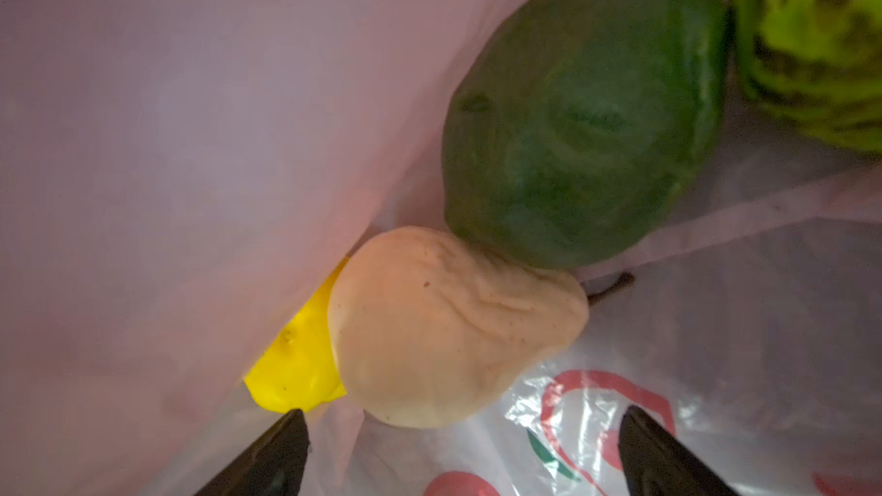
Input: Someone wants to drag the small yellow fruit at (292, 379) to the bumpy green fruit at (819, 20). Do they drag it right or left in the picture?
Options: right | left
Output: right
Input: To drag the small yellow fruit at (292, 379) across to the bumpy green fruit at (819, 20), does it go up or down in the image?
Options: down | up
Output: up
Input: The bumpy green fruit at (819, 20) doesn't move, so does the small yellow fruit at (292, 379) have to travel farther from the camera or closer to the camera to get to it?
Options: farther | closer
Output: closer
